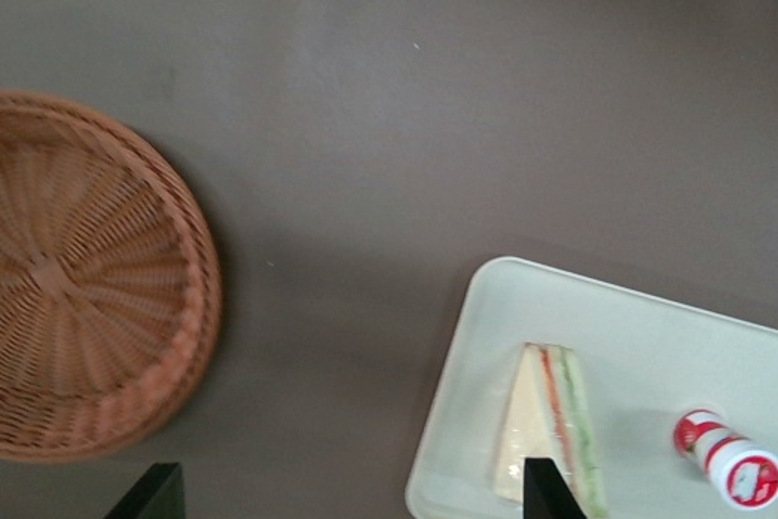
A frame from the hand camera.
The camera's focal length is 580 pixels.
### Which way would a fan aimed from the sandwich at the red lid push the air, left or right as seen by the camera?
right

### Bucketing x into two bins where bin 0 is the right half, which does the red lid fall in, column 0 or column 1?
column 0

